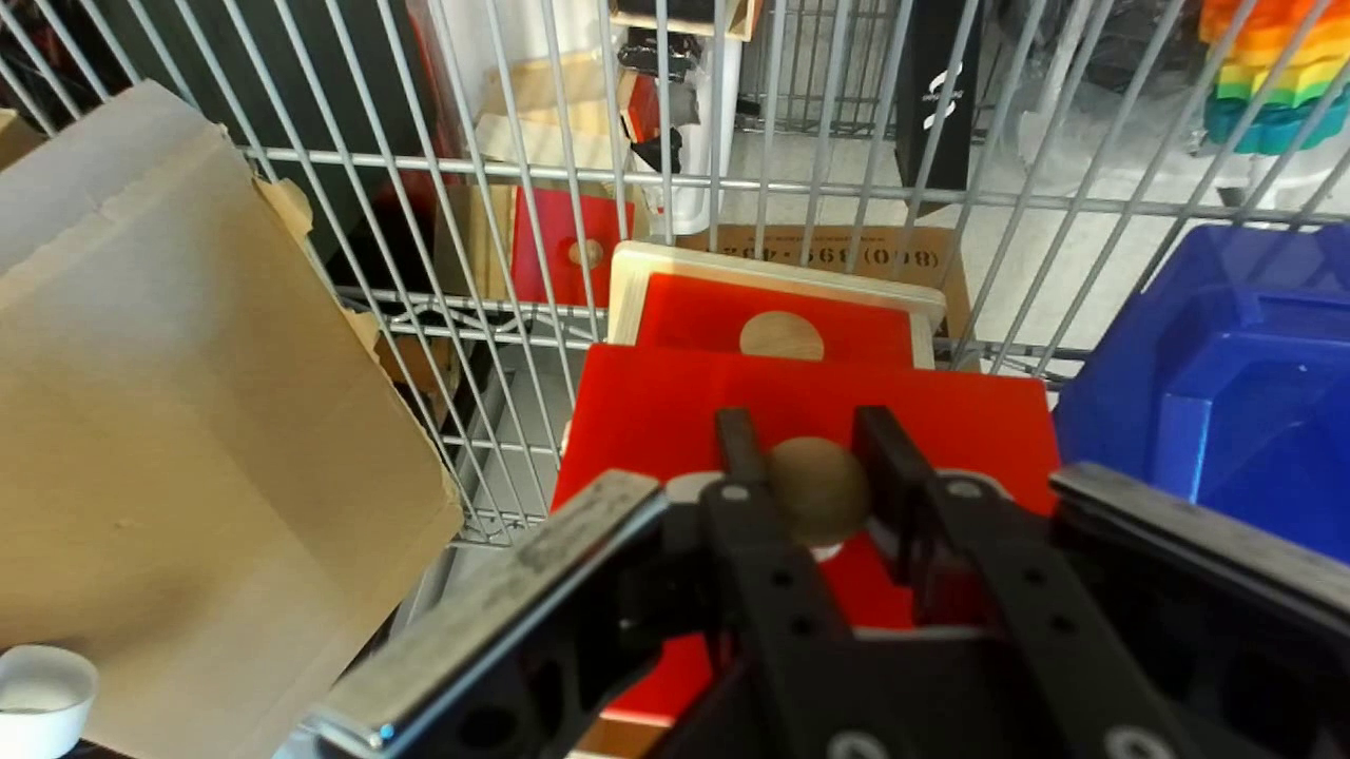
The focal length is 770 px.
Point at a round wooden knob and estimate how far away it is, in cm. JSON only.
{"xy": [780, 335], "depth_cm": 29.9}
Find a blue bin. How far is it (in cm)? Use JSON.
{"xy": [1207, 396], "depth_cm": 25.3}
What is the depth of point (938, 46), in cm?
76.7
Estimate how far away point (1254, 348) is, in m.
0.234
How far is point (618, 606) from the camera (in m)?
0.120
